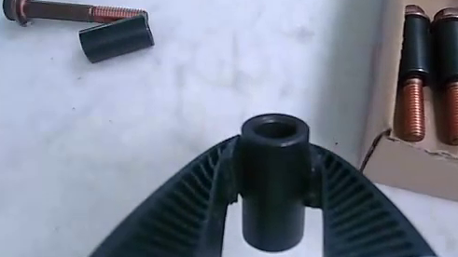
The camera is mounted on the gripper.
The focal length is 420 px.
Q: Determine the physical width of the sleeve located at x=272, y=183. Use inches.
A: 0.8
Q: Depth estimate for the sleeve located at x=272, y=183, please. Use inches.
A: 4.6
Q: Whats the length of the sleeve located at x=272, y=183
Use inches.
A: 1.6
